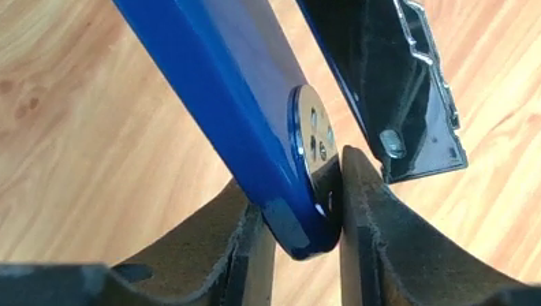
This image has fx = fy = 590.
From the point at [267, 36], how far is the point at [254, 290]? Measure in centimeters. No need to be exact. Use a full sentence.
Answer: The point at [267, 36] and the point at [254, 290] sit about 5 cm from each other.
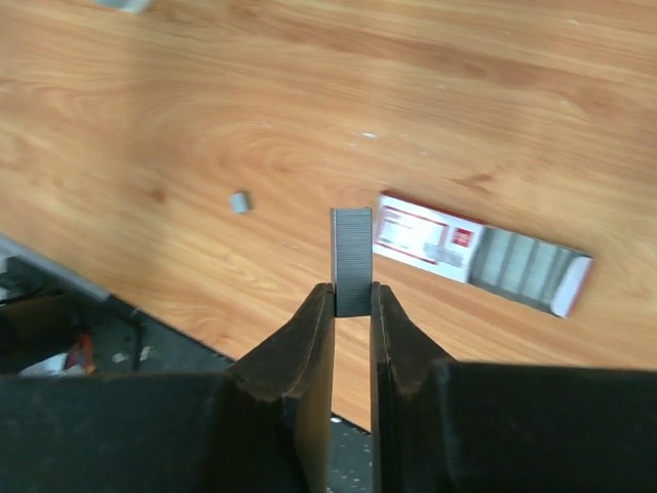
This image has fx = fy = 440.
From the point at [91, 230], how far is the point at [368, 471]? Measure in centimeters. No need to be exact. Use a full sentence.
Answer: The point at [91, 230] and the point at [368, 471] sit about 33 cm from each other.
